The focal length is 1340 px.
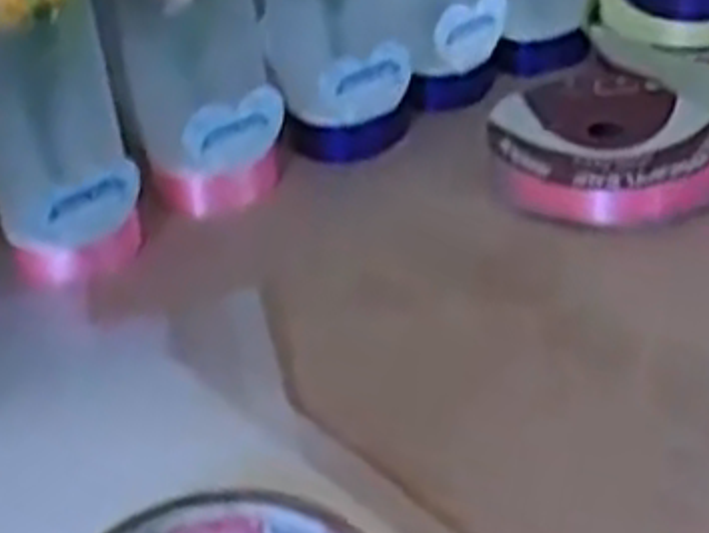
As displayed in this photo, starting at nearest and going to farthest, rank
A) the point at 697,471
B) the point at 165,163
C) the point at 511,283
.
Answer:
the point at 697,471 → the point at 511,283 → the point at 165,163

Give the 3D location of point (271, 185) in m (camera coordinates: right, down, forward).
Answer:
(-0.035, -0.034, 0.555)

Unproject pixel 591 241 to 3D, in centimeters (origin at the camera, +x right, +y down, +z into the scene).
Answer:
(8.8, -1.0, 50.1)

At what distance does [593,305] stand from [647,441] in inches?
2.69

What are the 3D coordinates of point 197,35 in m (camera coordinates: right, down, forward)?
(-0.061, -0.090, 0.512)

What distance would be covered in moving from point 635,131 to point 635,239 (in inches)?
2.59

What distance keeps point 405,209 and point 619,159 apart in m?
0.09

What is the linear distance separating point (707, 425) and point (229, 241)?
19.2cm

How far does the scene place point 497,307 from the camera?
0.46 meters

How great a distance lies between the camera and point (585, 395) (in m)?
0.42

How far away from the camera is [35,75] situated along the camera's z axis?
46.2cm

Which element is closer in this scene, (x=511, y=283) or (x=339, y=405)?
(x=339, y=405)

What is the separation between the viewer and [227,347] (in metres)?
0.45

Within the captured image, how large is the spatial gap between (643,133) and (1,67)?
0.25 meters

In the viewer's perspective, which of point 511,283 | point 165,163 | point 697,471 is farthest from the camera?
point 165,163

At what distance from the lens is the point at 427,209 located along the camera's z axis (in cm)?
52.2

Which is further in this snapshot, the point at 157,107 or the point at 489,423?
the point at 157,107

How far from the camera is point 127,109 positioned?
51.3cm

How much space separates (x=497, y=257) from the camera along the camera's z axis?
0.49m

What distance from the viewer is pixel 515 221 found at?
20.36 inches

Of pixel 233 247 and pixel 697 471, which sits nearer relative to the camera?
pixel 697 471

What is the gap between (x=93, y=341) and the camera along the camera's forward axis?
470mm

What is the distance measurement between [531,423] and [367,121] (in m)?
0.20
